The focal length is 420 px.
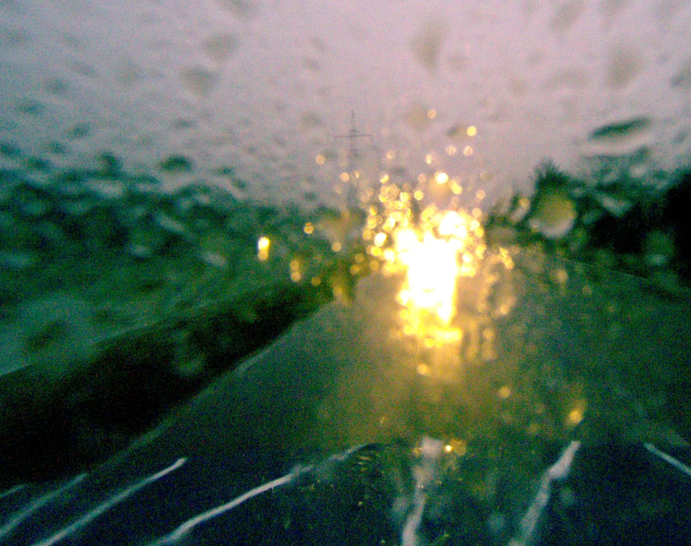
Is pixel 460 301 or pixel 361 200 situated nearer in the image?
pixel 460 301

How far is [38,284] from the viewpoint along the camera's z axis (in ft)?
151

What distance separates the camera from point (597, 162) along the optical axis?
88.0 feet

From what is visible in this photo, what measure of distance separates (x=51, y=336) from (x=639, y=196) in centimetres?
3275

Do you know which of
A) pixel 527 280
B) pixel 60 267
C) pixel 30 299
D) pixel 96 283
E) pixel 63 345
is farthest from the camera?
pixel 60 267

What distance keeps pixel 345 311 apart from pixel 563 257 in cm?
1394

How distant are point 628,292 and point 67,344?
68.7ft

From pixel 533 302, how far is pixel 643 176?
938 inches

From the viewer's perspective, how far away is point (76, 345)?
20.1m

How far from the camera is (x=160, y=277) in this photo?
153 feet

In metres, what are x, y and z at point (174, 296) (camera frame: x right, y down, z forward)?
(-11.02, 1.38, 32.33)

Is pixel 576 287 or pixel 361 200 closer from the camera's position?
pixel 576 287

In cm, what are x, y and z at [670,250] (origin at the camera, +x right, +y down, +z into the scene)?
(1512, -94, 1681)

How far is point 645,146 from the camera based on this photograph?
25.4 metres

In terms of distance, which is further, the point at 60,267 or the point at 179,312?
the point at 60,267

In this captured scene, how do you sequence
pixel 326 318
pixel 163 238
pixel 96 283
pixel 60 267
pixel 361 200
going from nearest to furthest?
pixel 326 318
pixel 96 283
pixel 361 200
pixel 60 267
pixel 163 238

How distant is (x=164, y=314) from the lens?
2591cm

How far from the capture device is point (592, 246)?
2408cm

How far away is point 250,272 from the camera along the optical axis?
4703 centimetres

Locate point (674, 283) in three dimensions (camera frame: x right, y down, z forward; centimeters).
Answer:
(858, 34, 951)

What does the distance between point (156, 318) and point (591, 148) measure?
96.7 ft

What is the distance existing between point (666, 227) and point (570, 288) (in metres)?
12.1

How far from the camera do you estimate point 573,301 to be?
8113mm
